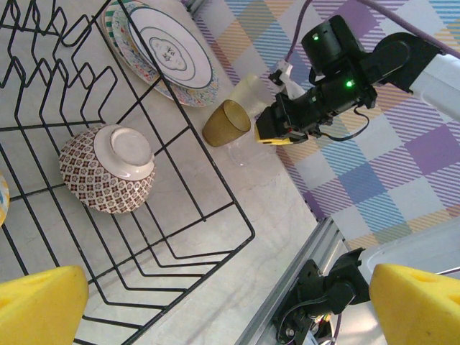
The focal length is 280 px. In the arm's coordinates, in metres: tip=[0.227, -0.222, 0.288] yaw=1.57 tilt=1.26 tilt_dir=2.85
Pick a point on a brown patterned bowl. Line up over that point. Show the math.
Brown patterned bowl: at (106, 162)
Going straight down, the gripper lands: below the image
Gap right in the image ≈ -0.010 m
Gap up in the image ≈ 0.171 m
Image right, in the arm's axes = (cos(yaw), sin(yaw)) = (cos(1.57), sin(1.57)) = (0.001, 1.000)
Image up, in the arm's axes = (-sin(yaw), cos(yaw)) = (-1.000, 0.001)
Move = gap right × image right + gap up × image up = -0.010 × (0.001, 1.000) + 0.171 × (-1.000, 0.001) = (-0.171, -0.010) m
Goal = tip + move = (0.227, -0.222) + (-0.171, -0.010) = (0.056, -0.232) m
Distance to move = √((-0.171)² + (-0.010)²) = 0.171 m
Already lined up (within 0.02 m)? 0.171 ≥ 0.02, so no
